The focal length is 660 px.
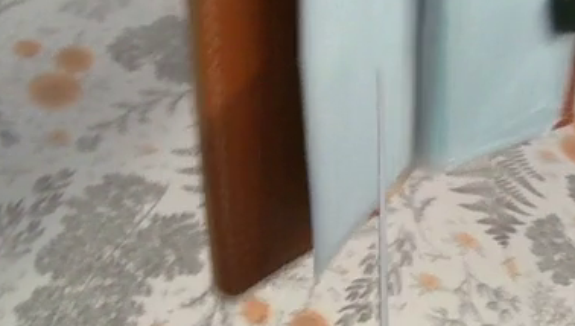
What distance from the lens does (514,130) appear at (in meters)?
0.21

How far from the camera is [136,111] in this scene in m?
0.56

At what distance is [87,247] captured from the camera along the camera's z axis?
0.47 meters

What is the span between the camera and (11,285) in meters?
0.44

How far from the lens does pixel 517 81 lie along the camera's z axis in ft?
0.66

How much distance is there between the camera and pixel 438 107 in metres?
0.19

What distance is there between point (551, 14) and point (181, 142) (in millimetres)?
390

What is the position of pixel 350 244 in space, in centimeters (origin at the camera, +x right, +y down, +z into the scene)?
(5.0, 6.3, 50.9)

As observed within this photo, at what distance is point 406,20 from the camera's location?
174 mm

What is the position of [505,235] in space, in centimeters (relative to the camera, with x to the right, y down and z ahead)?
(18.7, 6.2, 54.2)

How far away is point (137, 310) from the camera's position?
0.45m

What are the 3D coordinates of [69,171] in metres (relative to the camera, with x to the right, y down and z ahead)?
(-0.159, 0.007, 0.511)

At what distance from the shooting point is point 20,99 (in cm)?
54.9
